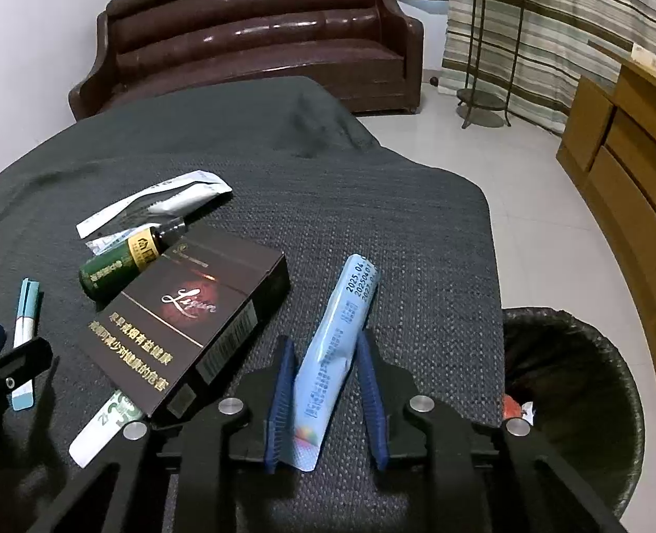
depth of the black-lined trash bin at x=576, y=395
[A] 6.5 cm
[B] 42.2 cm
[C] 12.1 cm
[D] 22.6 cm
=> [D]
Find out if the green bottle at x=122, y=262 is farther than 9 cm from the camera
[A] Yes
[B] No
=> [A]
Can you tell if the brown sofa at x=253, y=30 is closer to the camera than the light blue wrapper at x=336, y=348?
[A] Yes
[B] No
=> [B]
Is the gap between the camera and the dark cigarette box at x=185, y=317 smaller than 20 cm?
[A] Yes
[B] No
=> [A]
